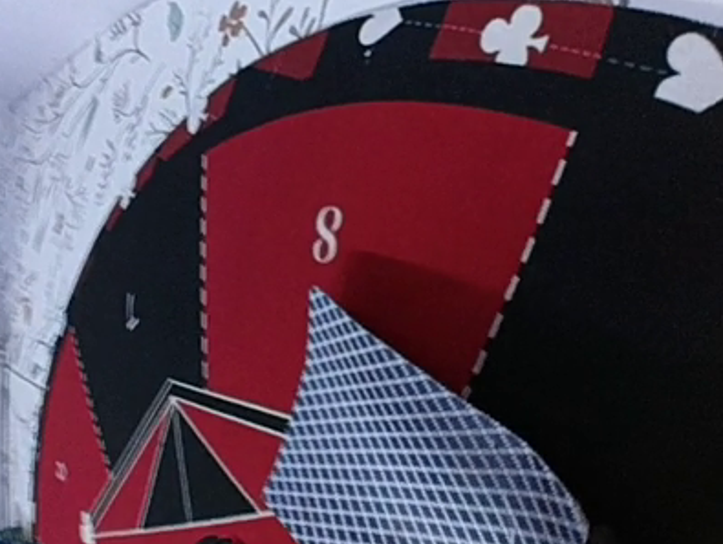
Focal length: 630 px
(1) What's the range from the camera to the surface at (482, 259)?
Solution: 11.8cm.
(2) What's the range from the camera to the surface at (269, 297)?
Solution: 16.6cm.
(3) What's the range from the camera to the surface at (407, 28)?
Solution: 14.1cm.
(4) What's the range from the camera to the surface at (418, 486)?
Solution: 11.3cm.
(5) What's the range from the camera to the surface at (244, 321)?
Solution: 17.4cm.
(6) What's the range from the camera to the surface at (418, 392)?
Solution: 11.8cm.
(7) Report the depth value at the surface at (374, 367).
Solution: 12.7cm.
